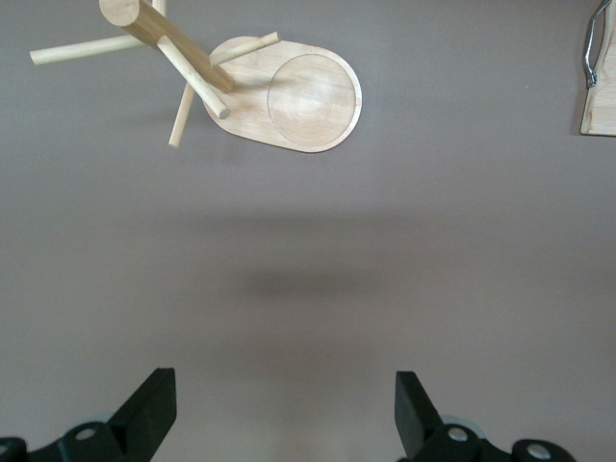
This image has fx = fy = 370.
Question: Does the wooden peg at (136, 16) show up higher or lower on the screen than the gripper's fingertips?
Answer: higher

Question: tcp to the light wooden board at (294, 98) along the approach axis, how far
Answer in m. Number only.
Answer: 0.359

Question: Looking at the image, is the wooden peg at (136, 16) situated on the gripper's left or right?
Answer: left

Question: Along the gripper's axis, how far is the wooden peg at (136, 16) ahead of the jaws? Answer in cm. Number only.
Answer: 7.5

